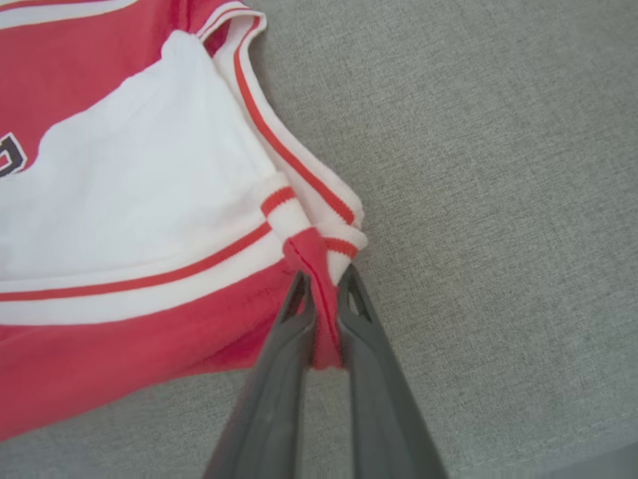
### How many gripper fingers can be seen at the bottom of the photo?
Two fingers

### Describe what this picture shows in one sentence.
A dark gripper pinches the edge of a red and white striped jersey lying on a plain grey surface.

### What distance separates the jersey located at x=111, y=199 from the camera? Use centimetres. Reply in plain English.
Depth: 15.4 cm.

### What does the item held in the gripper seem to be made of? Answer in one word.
Fabric

